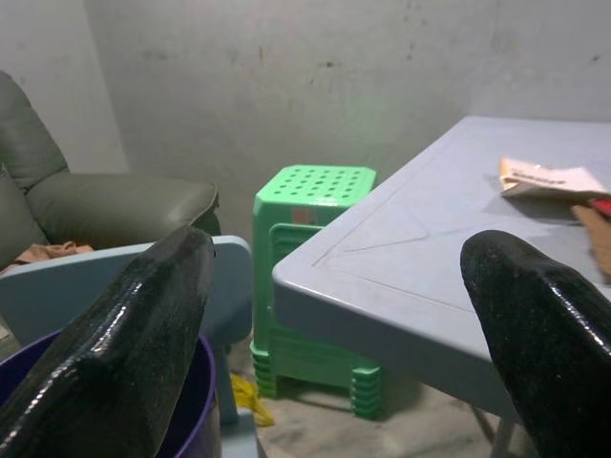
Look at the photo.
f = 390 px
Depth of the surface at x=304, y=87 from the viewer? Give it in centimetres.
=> 103.6 centimetres.
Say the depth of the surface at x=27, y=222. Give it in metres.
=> 0.990 metres.
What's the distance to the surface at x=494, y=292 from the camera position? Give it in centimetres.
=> 8.4 centimetres.
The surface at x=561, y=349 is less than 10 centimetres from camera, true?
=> Yep.
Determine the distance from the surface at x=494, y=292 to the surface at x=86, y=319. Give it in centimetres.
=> 7.9 centimetres.
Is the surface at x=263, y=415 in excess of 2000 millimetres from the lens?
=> Nope.
